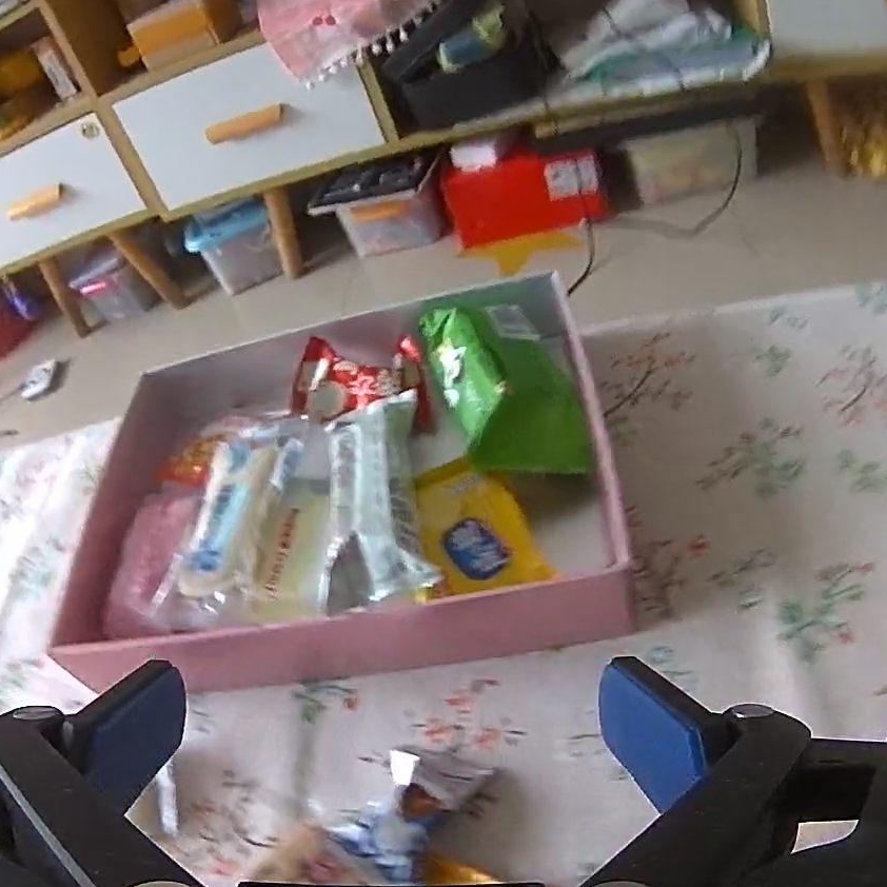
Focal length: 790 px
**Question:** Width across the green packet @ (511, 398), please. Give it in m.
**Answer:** 0.054 metres

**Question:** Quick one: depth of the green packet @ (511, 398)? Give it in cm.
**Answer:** 33.9 centimetres

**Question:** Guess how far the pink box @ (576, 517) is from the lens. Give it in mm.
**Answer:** 345 millimetres

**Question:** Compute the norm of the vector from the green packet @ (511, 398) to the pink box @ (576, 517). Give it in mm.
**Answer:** 61 millimetres

